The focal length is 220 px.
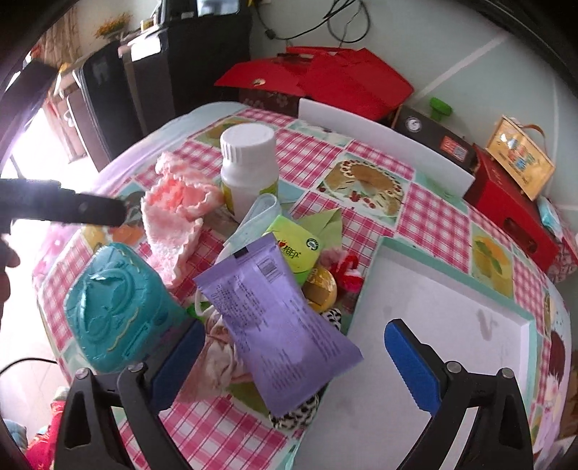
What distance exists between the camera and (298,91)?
408 mm

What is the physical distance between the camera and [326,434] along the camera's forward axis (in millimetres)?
133

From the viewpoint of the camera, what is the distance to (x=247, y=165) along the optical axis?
6.88 inches

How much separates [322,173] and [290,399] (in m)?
0.28

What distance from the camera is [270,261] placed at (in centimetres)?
13.9

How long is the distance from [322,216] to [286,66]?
1.692 feet

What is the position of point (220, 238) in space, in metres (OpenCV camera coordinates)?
(-0.078, -0.018, 0.231)

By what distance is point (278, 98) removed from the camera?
534 millimetres

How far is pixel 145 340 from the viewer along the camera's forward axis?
10.2 centimetres

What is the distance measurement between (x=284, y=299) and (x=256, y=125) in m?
0.16

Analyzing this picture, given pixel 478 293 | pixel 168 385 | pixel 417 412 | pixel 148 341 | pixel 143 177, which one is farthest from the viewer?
pixel 143 177

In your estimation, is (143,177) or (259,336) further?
(143,177)

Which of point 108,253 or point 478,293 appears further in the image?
point 478,293

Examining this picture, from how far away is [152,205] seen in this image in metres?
0.18

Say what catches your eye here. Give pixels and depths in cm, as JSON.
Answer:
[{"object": "crumpled pale-pink cloth", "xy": [216, 357], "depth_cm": 12.3}, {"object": "white tray", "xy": [433, 325], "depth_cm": 18.6}, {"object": "leopard-print fabric", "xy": [294, 412], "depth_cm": 10.7}, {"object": "purple pouch", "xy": [274, 321], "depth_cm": 11.9}]

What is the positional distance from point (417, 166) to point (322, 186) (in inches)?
9.12

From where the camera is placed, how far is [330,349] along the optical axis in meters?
0.11

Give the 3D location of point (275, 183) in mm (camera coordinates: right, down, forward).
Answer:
(-17, -70, 210)
